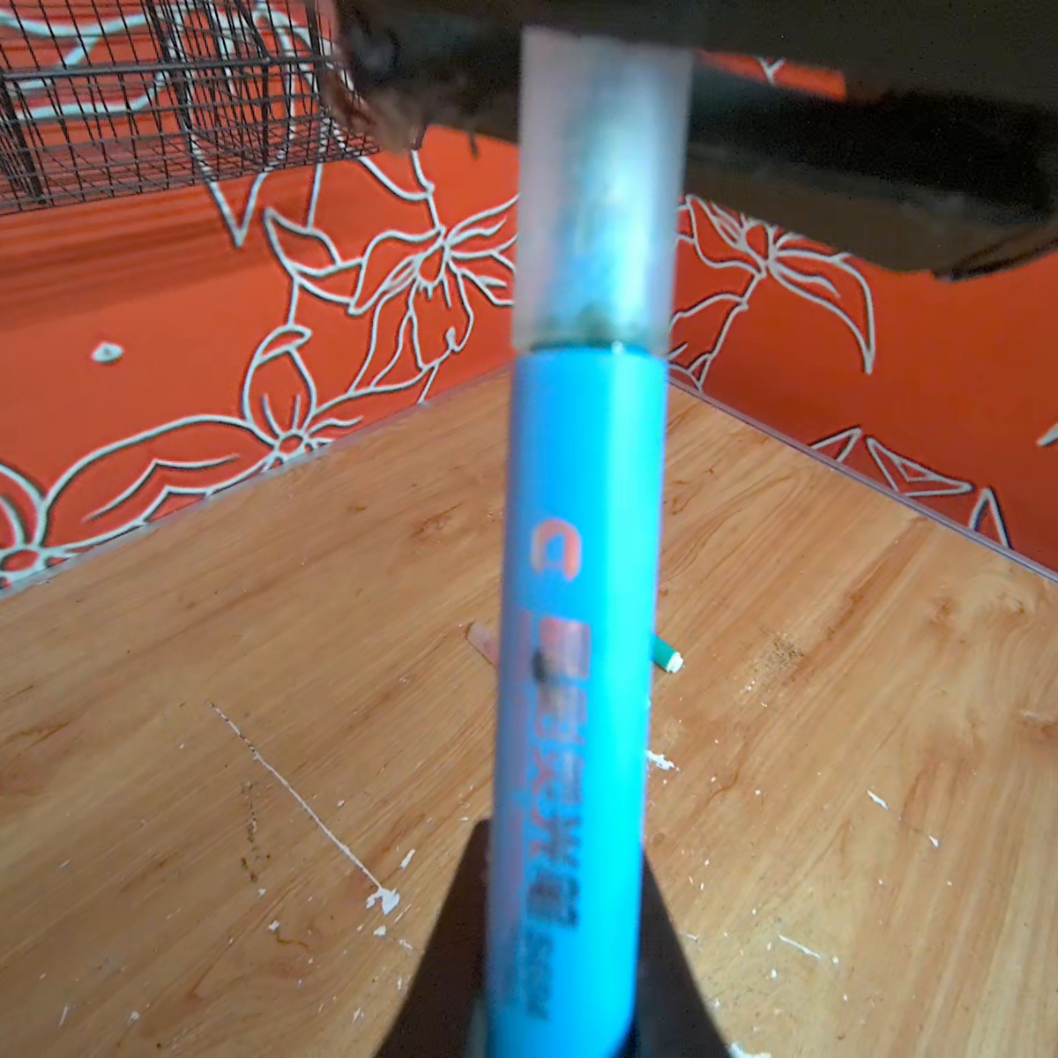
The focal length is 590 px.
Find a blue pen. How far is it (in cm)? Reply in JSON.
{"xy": [605, 93], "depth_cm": 5.1}
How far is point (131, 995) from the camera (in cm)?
28.7
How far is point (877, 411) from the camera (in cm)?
64.9
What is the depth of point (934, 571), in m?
0.516
